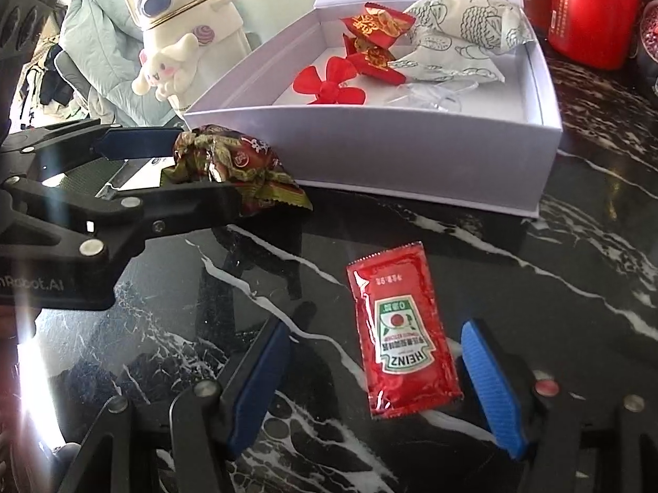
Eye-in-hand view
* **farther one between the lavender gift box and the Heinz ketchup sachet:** lavender gift box
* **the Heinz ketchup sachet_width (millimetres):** 37
